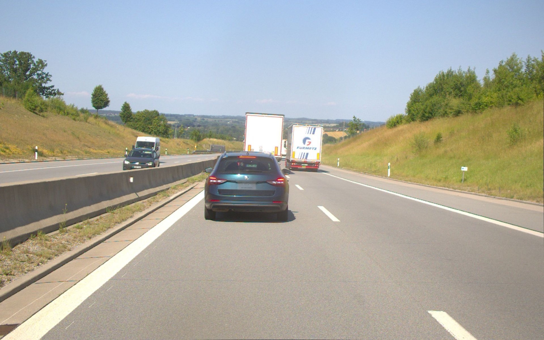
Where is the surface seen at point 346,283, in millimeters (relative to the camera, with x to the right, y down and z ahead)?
(885, 1357, 11317)

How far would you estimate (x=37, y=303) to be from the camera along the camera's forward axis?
9.83 m

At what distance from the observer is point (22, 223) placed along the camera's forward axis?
46.9ft

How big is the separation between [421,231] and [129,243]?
238 inches

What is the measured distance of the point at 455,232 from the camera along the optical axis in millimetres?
18947

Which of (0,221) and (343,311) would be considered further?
(0,221)

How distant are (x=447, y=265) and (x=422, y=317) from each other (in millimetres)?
4389

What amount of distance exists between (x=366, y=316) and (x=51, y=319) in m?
2.90

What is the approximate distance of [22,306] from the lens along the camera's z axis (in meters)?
9.66

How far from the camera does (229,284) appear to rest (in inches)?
437

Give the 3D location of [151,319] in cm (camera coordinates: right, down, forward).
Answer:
(-107, 137, 875)

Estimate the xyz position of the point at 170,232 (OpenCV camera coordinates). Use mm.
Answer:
(-1808, 1187, 17644)

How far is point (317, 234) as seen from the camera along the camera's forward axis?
1803cm

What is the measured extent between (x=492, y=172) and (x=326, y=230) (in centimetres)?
3591

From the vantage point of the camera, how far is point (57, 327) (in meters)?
8.38

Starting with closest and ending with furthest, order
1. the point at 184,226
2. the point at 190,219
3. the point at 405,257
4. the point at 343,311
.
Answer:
the point at 343,311
the point at 405,257
the point at 184,226
the point at 190,219

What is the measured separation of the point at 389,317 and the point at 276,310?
3.68ft

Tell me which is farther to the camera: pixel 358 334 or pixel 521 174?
pixel 521 174

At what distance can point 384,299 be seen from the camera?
32.8 feet

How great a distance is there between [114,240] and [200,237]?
1.51 m

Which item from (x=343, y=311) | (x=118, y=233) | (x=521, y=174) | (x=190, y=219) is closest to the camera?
(x=343, y=311)

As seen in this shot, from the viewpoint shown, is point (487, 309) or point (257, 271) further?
point (257, 271)

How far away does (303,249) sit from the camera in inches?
594
